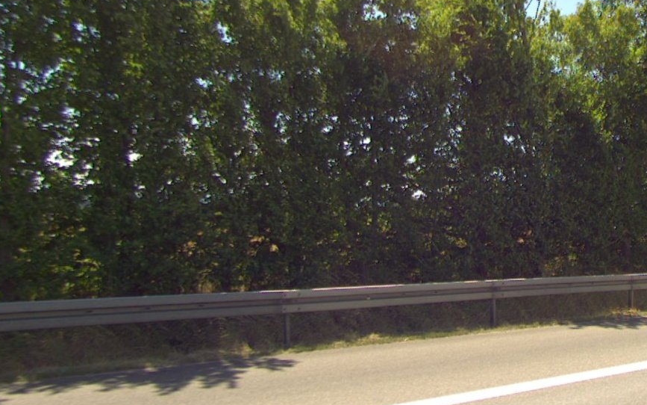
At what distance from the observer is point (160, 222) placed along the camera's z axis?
12392 mm

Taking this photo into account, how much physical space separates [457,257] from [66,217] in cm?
754

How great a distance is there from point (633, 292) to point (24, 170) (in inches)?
444

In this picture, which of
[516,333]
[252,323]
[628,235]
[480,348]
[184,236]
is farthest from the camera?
[628,235]

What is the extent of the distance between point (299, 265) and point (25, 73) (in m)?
5.28

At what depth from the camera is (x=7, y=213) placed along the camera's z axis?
1153 cm

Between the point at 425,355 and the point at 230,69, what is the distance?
629 cm

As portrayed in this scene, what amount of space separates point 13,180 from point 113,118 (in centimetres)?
162

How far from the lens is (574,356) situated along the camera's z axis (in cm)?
873

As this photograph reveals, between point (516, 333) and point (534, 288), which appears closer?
point (516, 333)

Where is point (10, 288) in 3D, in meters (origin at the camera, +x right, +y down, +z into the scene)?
(-4.43, 1.21, 11.63)

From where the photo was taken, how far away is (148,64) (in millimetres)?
12388

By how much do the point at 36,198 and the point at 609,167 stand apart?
1296 cm

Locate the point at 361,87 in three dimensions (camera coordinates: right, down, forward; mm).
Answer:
(761, -2113, 14306)

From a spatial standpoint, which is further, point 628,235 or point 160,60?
point 628,235

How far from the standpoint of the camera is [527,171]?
649 inches

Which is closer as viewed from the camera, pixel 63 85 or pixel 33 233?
pixel 63 85

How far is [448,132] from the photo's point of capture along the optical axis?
18.0 meters

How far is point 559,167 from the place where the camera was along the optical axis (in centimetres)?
1700

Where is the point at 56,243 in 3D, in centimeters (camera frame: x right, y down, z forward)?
(-391, 62, 1193)

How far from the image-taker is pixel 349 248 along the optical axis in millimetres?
17488

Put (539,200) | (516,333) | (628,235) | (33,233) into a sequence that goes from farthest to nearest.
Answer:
(628,235)
(539,200)
(33,233)
(516,333)

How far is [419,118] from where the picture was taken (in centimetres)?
1808
